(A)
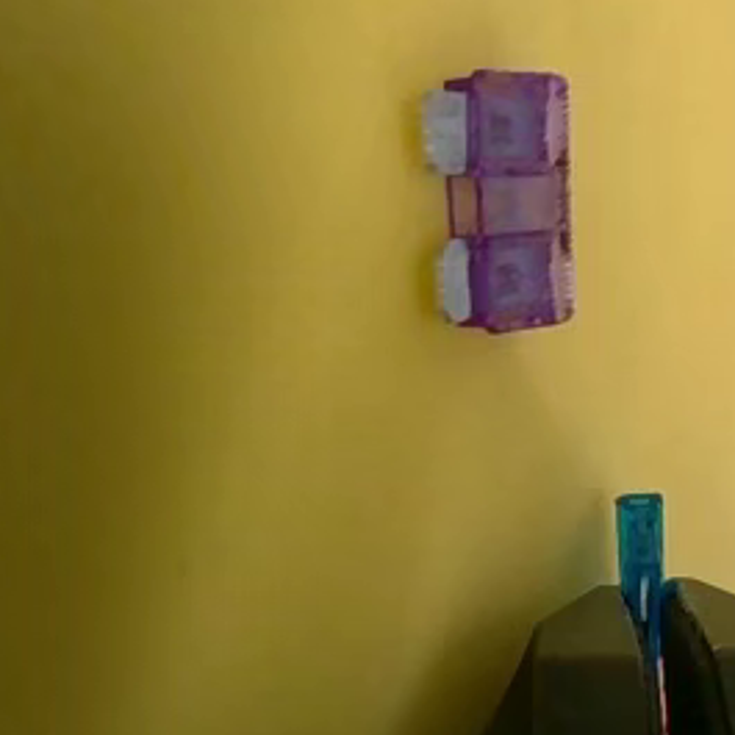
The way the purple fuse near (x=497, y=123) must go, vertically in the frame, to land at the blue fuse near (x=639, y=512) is down.
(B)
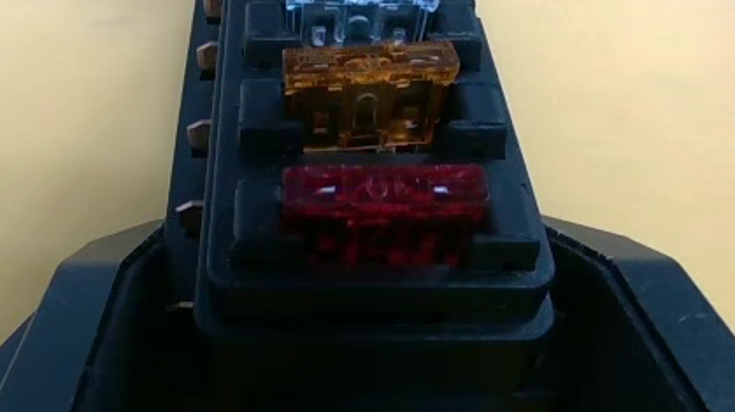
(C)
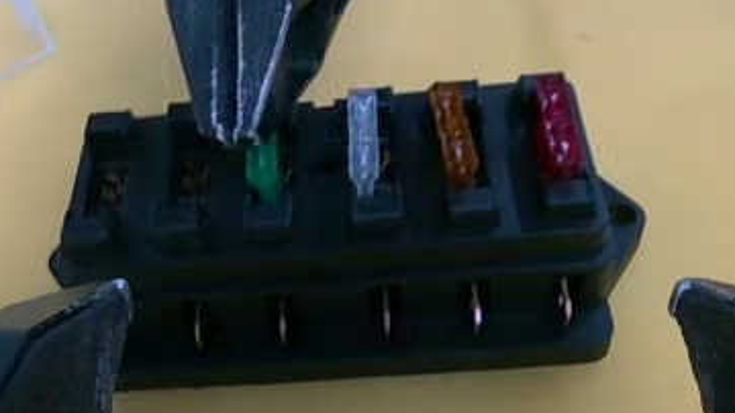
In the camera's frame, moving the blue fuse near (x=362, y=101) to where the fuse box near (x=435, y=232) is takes 1.1 cm to the right, 2.1 cm down and 0.5 cm back.
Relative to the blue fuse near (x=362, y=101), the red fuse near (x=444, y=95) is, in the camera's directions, 1.4 cm to the right, 0.2 cm up and 0.5 cm forward.
